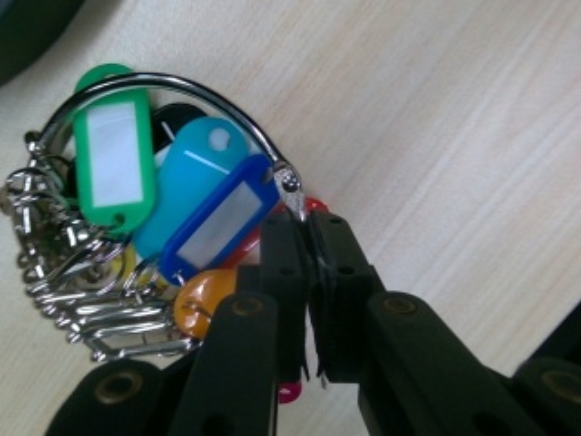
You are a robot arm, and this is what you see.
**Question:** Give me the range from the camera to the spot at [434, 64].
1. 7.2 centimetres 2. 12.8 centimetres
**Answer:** 2

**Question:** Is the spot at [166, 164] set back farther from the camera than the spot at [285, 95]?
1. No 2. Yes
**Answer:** 1

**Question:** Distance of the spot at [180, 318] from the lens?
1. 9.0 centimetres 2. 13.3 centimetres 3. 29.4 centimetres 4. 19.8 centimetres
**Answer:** 1

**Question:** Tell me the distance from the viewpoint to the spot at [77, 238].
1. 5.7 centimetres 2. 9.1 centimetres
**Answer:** 2

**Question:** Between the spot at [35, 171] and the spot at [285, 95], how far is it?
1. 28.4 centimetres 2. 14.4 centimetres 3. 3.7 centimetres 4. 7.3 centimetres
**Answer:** 4

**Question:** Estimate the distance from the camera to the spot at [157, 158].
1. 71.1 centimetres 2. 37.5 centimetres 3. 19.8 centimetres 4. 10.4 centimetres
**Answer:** 4

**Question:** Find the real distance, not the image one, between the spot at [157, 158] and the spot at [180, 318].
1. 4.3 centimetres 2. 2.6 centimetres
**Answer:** 1

